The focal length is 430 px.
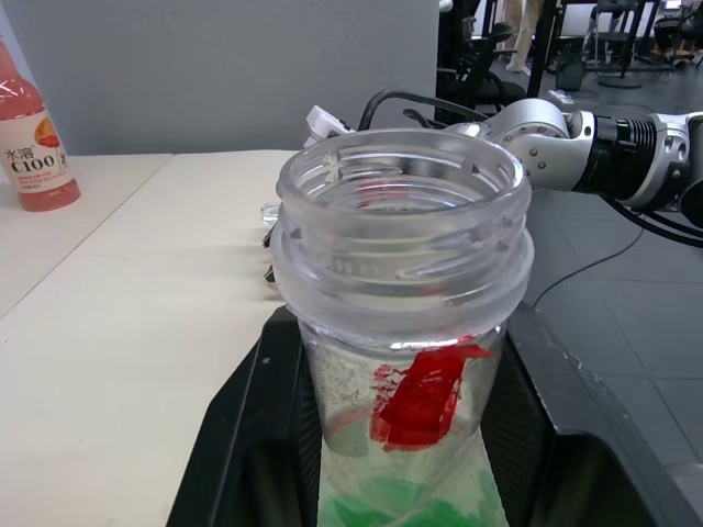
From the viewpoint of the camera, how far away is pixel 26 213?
495 mm

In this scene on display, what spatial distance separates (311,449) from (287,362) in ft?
0.04

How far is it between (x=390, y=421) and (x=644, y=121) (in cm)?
32.5

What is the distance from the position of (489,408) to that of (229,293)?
307 millimetres

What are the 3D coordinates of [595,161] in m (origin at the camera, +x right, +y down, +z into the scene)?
(0.168, -0.069, 0.293)

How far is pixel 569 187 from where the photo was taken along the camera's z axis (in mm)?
310

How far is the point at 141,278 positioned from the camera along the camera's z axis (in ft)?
1.25

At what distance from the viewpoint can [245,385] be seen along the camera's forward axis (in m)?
0.06

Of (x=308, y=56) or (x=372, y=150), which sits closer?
(x=372, y=150)

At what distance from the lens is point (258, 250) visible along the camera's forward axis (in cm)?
40.6

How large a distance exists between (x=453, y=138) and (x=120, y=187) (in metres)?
0.57

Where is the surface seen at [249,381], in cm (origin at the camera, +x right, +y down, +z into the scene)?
(-1.5, 1.8, 6.4)

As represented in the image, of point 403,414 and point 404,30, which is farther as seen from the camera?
point 404,30

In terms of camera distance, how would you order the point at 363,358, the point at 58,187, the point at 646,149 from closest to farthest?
the point at 363,358, the point at 646,149, the point at 58,187

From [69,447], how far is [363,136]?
0.27 meters

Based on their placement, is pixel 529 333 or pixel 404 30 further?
pixel 404 30

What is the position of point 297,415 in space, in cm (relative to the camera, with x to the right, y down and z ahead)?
(-0.7, 2.1, 6.1)

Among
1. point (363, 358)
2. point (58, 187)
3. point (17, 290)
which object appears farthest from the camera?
point (58, 187)

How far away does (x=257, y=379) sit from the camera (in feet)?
0.21

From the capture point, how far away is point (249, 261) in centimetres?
39.1

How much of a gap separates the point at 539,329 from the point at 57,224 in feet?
1.75

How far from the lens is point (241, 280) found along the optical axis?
0.37 metres

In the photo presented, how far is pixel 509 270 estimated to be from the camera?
0.06 metres
